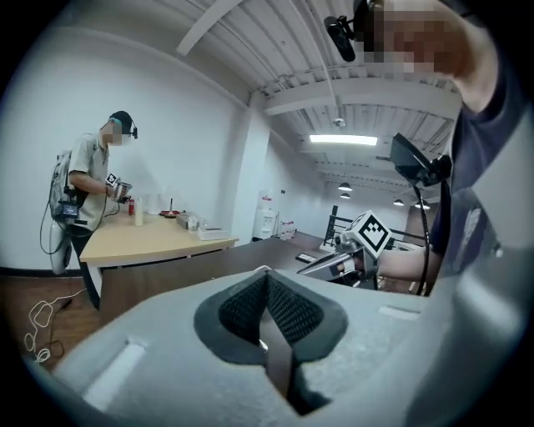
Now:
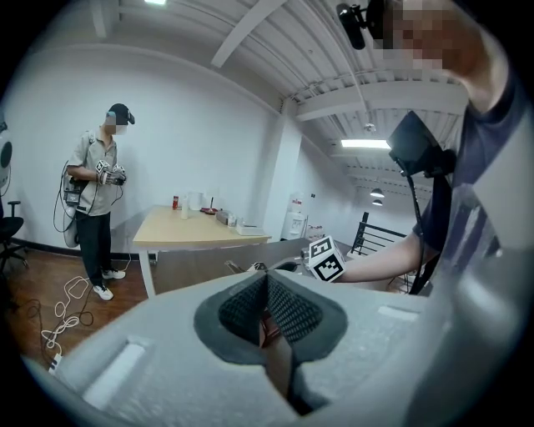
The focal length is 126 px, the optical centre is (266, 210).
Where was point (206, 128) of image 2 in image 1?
[165, 121]
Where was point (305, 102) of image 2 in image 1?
[274, 95]
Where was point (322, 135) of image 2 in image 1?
[291, 131]
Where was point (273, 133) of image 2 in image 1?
[239, 127]
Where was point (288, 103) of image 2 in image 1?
[256, 97]
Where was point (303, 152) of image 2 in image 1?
[271, 147]
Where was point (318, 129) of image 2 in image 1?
[286, 124]
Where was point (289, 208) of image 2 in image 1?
[258, 206]
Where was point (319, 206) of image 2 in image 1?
[289, 202]
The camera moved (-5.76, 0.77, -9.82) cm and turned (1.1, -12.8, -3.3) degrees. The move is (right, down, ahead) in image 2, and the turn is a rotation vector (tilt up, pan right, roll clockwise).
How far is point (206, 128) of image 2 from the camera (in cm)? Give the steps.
In image 1: (165, 121)
Lens distortion: too large to triangulate
Depth by eye ≈ 135.0 cm
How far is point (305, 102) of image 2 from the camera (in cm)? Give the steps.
In image 1: (274, 95)
Lens distortion: too large to triangulate
Depth by eye ≈ 179.2 cm
